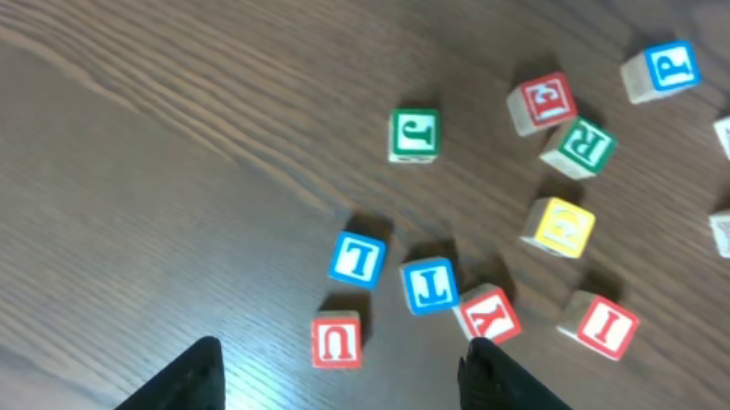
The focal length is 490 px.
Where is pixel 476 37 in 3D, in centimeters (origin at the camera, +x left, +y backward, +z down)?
(-7.9, -35.4, -12.1)

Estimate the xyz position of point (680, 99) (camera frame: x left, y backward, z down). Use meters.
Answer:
(-0.222, -0.355, -0.075)

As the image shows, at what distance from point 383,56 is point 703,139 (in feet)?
0.758

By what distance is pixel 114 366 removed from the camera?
0.333 meters

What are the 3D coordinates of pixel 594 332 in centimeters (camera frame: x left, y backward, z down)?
(-14.1, -31.3, 7.9)

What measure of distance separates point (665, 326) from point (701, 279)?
0.041m

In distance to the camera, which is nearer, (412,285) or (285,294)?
(412,285)

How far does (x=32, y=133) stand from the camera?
34.1 centimetres

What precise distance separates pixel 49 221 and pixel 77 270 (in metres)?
0.041

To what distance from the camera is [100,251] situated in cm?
33.8

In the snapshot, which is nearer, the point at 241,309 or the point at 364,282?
the point at 364,282

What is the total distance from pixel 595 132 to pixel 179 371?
310 mm

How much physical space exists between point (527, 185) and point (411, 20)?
0.144m

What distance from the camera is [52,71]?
34.4 cm

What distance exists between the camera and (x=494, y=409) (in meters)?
0.078

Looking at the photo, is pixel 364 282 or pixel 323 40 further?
pixel 323 40

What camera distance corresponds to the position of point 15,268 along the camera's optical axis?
0.335 meters

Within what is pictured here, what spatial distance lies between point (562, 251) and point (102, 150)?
321 mm

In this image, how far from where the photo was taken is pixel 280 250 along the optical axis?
1.119ft

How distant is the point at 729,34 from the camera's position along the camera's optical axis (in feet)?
1.177

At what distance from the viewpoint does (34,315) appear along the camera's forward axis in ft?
1.095
